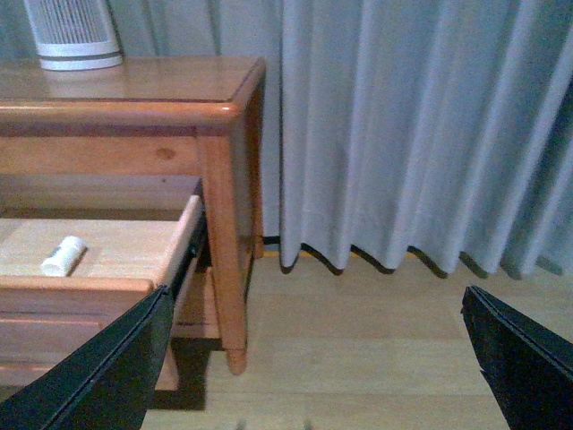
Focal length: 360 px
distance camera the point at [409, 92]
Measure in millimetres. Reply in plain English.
It's about 672 millimetres away.
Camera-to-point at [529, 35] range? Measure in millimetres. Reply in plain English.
The point at [529, 35] sits about 619 millimetres away.
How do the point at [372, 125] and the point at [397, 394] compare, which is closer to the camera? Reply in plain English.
Should be the point at [397, 394].
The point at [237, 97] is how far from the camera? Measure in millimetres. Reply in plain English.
Close to 422 millimetres.
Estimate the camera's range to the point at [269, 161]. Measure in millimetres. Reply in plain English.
814 millimetres or so.
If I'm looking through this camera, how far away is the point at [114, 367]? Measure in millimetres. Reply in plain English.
Roughly 72 millimetres from the viewpoint.
